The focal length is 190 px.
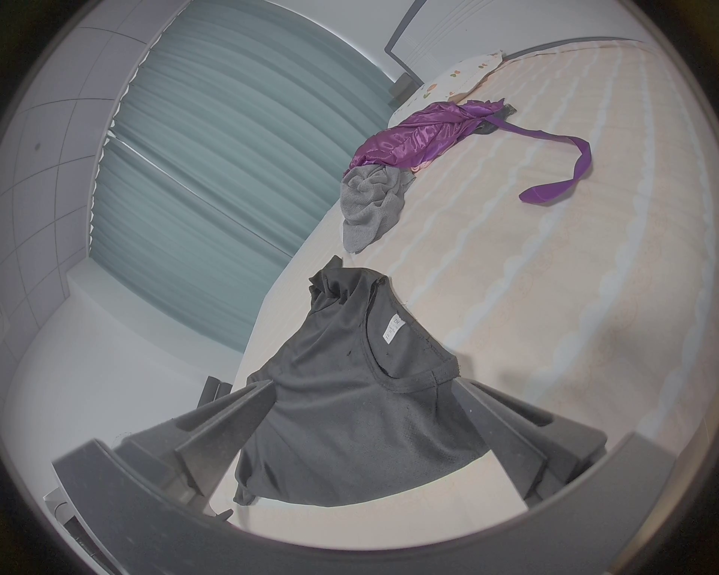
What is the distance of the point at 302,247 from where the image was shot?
1276mm

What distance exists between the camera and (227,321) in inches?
78.97

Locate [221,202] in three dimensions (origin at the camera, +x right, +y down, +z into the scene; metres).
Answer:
(-1.155, -0.720, 1.344)

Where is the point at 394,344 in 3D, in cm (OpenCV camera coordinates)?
(3.9, 6.2, 20.6)

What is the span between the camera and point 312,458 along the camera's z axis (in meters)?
0.189

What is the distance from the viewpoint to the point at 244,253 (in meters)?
1.622

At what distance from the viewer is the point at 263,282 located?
181.9 cm

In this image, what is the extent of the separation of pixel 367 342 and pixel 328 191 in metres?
1.514

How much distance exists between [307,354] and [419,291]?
0.242 m

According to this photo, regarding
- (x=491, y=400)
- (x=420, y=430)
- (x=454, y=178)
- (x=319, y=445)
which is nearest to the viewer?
(x=491, y=400)

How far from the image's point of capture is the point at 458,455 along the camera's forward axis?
9.9 cm

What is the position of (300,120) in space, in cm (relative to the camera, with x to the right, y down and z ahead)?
(-43.8, -124.5, 113.0)

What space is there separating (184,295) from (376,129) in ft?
8.268

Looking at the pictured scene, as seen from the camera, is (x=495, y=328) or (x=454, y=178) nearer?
(x=495, y=328)

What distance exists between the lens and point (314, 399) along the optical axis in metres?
0.258

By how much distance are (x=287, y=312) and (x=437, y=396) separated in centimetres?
59.8

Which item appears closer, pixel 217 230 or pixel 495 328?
pixel 495 328

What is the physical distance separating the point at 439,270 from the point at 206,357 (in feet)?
9.084

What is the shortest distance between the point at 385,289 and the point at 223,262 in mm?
1929

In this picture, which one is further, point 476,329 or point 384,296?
point 384,296

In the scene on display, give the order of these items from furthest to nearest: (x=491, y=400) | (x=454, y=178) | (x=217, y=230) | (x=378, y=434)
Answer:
(x=217, y=230)
(x=454, y=178)
(x=378, y=434)
(x=491, y=400)

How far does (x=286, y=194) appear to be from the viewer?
1.424 metres

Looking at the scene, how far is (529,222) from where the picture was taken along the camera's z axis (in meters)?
0.145
